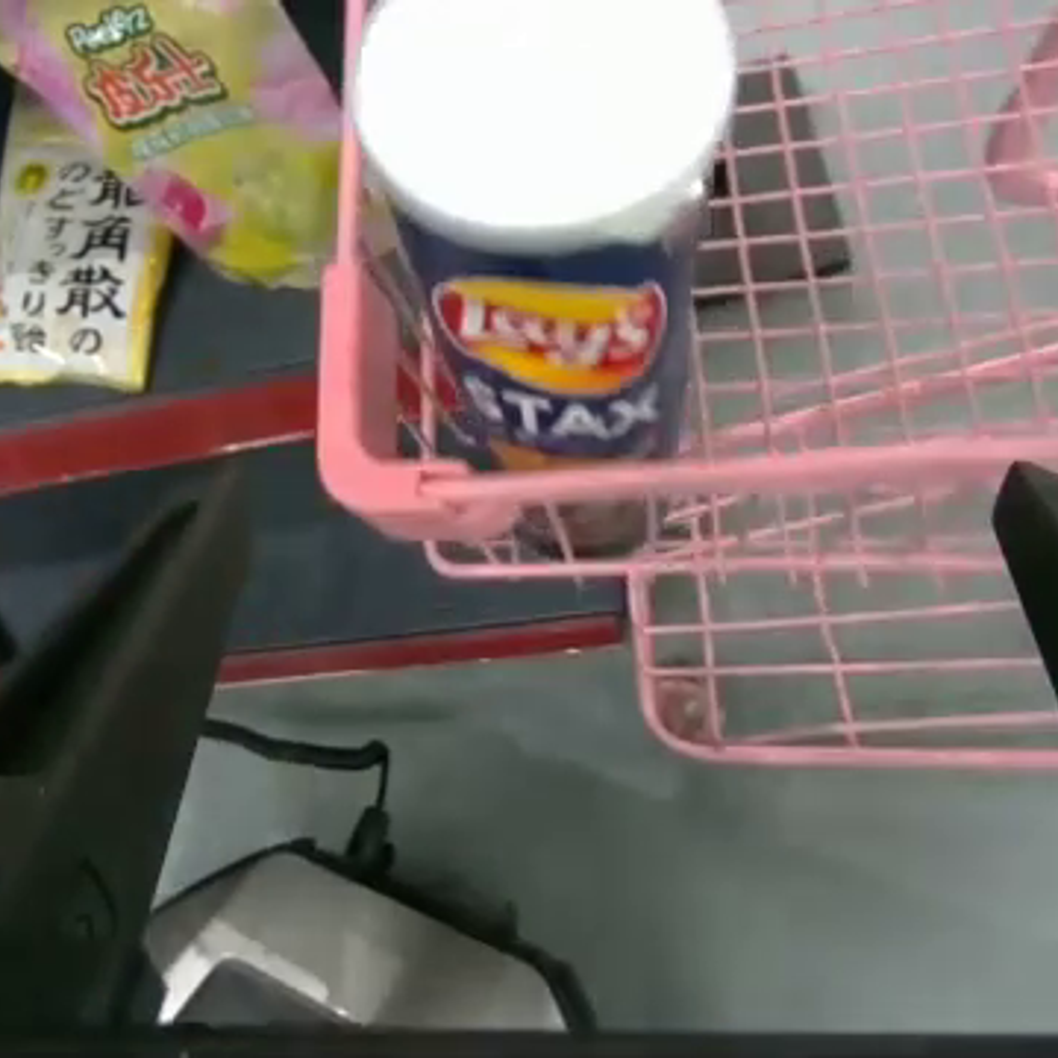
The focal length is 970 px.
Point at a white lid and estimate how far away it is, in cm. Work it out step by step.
Location: (539, 104)
Opposite edges: (357, 126), (724, 126)
Apparent span = 724 - 357 = 367 px
Physical span ≈ 6.3 cm
Depth = focal length * physical span / apparent span = 970 * 6.3 / 367 = 16.7 cm
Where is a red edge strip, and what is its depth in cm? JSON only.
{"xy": [580, 633], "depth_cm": 89.0}
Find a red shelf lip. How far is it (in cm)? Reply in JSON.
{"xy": [160, 430], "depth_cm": 58.6}
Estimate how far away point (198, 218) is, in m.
0.524
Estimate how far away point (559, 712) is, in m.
1.011
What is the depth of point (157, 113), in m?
0.475
